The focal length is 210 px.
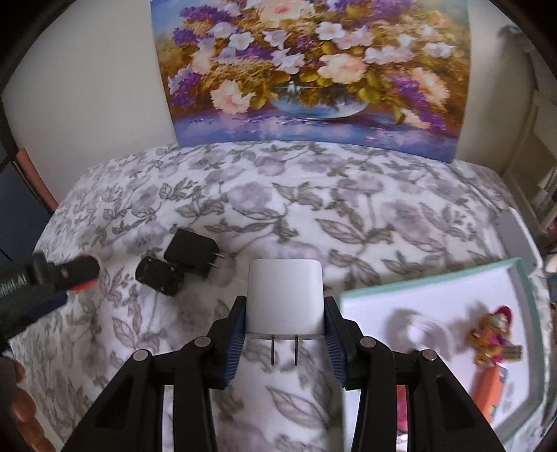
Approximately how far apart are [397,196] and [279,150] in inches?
8.36

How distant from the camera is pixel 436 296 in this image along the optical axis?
18.2 cm

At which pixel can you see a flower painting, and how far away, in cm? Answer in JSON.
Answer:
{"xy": [313, 70], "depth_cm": 25.9}

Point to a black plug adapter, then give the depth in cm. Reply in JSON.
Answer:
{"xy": [191, 254], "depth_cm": 21.4}

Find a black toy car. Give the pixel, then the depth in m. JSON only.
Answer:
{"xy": [159, 276], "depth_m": 0.201}

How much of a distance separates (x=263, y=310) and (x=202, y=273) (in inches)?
5.40

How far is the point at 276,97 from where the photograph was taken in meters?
0.31

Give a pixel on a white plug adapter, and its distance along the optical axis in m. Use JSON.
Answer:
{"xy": [284, 296], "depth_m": 0.105}

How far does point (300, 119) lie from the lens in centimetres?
33.2

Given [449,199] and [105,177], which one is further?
[105,177]

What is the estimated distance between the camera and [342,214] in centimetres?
25.6

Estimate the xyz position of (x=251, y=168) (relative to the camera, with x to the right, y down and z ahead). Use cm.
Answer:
(-5.0, -12.2, 32.5)

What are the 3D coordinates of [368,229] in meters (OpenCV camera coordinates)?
(0.102, -0.017, 0.240)

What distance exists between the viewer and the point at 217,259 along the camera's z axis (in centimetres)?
23.7

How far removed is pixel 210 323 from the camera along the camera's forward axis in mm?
196

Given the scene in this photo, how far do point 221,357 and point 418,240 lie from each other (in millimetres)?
250

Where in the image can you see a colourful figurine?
[493,334]

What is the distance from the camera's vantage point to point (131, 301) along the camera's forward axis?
0.701ft

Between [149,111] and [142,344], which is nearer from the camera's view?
[142,344]

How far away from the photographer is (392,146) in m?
0.33

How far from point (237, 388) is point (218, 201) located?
0.23 meters

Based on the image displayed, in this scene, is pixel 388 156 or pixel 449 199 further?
pixel 388 156
